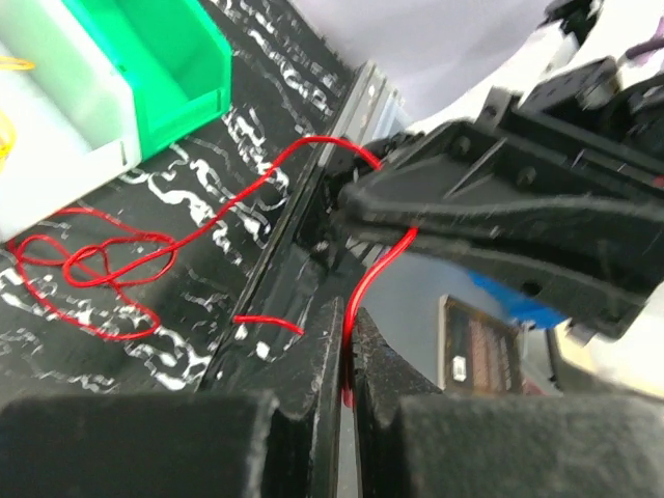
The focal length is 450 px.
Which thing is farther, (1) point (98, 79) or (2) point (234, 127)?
(2) point (234, 127)

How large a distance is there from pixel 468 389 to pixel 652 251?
557mm

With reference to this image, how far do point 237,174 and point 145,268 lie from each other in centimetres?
14.9

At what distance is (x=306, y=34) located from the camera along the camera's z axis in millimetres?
645

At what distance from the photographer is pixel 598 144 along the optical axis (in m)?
0.173

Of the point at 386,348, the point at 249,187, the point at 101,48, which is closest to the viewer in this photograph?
the point at 386,348

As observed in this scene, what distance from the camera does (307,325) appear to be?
49.6cm

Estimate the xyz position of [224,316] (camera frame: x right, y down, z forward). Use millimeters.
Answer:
(-101, 65, 431)

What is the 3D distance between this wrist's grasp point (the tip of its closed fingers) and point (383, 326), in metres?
0.452

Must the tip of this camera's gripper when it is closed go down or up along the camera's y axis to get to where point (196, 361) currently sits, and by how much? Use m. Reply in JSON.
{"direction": "down", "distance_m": 0.080}

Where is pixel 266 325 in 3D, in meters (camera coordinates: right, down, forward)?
(-0.067, 0.078, 0.463)

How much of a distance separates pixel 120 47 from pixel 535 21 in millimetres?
526

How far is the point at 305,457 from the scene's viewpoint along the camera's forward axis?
5.0 cm

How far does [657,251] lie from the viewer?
0.152 metres

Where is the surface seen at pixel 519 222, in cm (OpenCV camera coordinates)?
(6.6, -0.9, 15.4)

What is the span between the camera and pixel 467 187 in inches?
6.57

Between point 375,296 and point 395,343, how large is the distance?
71 mm

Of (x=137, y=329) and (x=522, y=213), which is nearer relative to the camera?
(x=522, y=213)

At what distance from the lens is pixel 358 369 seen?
0.089 metres

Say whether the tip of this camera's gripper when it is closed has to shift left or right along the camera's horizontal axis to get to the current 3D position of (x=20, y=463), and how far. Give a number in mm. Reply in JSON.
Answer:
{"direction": "left", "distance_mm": 26}

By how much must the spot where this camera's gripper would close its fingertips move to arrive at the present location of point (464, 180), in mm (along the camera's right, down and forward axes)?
(45, -45, 16)

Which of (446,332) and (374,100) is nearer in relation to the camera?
(446,332)

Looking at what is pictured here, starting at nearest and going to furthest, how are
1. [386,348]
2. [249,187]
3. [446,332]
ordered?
[386,348] → [249,187] → [446,332]

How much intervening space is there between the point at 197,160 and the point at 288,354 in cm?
40.0

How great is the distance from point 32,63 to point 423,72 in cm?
54.6

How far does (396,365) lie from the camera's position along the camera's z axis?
0.088 meters

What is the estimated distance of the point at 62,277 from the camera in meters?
0.345
